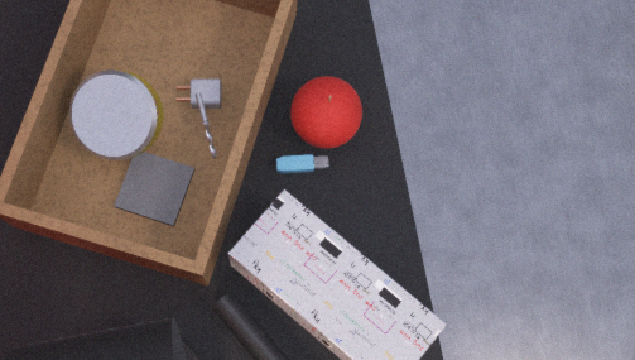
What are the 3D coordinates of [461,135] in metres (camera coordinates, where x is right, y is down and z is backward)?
(0.278, -0.085, -1.497)

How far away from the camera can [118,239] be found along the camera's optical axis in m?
0.666

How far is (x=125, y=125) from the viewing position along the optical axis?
0.716 metres

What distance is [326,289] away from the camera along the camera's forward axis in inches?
26.40

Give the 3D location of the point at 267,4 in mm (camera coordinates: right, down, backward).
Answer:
(-52, -178, -788)

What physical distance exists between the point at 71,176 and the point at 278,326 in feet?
0.833

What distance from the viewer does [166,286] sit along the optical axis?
73.2 cm

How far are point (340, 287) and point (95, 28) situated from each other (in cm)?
36.7

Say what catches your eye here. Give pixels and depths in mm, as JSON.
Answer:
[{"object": "tile", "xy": [154, 188], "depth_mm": 746}, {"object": "can", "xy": [115, 114], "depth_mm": 715}, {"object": "plug", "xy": [301, 163], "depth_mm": 762}, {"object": "box", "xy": [336, 293], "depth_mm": 670}]

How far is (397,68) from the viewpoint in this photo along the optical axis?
1.524m

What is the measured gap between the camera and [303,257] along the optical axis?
677 mm

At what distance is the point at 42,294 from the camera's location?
721 mm

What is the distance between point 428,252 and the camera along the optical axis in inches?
56.36

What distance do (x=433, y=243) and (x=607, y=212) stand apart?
342mm
